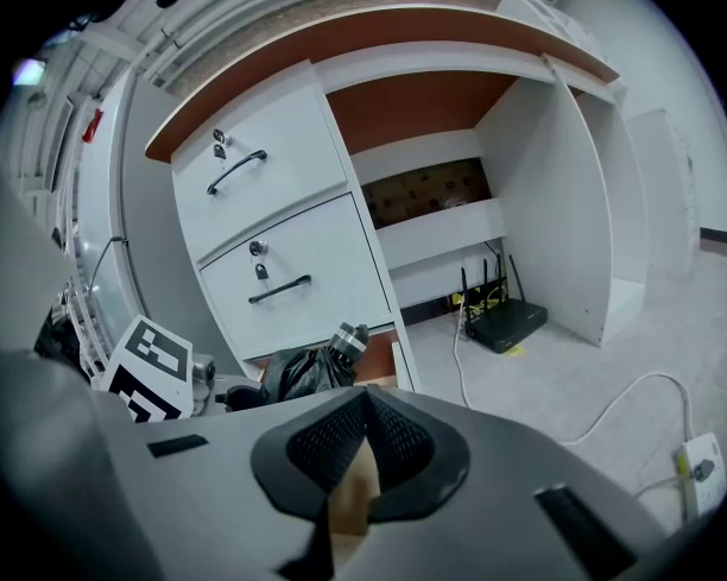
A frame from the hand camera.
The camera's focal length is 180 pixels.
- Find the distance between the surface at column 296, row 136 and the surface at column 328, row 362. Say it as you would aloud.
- twenty-nine centimetres
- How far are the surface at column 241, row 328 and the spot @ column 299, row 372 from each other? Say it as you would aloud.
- nineteen centimetres
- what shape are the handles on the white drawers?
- slim, slightly curved bars
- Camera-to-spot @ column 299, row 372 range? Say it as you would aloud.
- seventeen centimetres
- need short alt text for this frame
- Gripper facing a white desk with a router underneath
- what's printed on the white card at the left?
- black blocky square marker pattern
